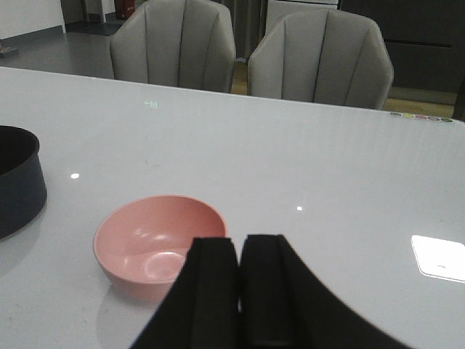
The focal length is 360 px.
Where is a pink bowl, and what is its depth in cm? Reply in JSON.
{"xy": [142, 241], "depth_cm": 40.6}
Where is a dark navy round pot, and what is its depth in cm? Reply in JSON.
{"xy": [23, 190], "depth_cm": 42.6}
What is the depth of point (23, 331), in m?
0.33
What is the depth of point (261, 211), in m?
0.51
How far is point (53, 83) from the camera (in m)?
0.92
